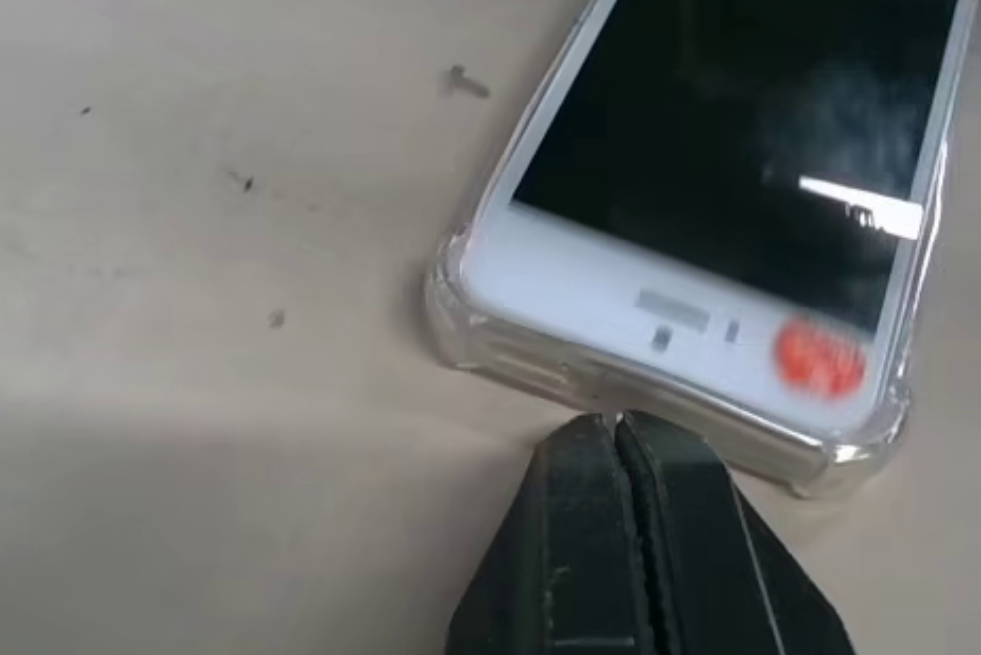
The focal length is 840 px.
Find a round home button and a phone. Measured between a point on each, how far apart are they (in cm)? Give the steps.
Round home button: at (818, 361), depth ≈ 10.1 cm
Phone: at (704, 217), depth ≈ 10.9 cm
Gap in the image plane ≈ 2.3 cm
Depth gap = 10.9 - 10.1 = 0.8 cm
Straight-line distance = √(gap in the image plane² + depth gap²) = √(2.3² + 0.8²) = 2.4 cm
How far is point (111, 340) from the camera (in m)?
0.099
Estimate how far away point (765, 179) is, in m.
0.113
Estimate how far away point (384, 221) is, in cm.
11.0
